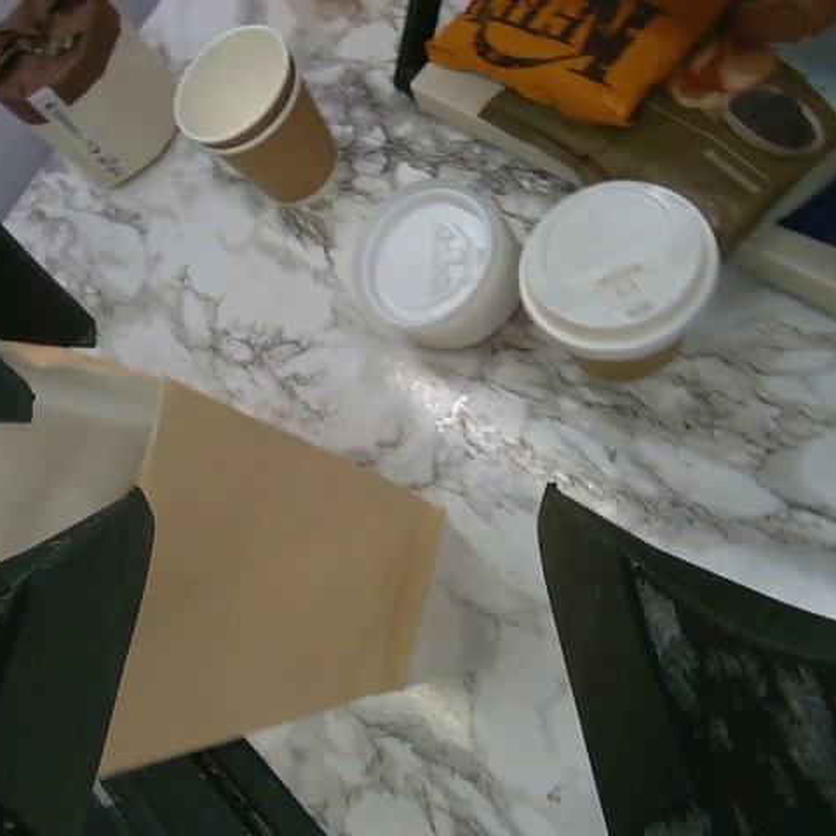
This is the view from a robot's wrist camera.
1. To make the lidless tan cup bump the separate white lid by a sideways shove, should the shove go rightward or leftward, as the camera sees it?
Rightward.
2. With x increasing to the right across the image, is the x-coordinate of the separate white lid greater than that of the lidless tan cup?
Yes.
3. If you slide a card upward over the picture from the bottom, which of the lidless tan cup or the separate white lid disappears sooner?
The separate white lid.
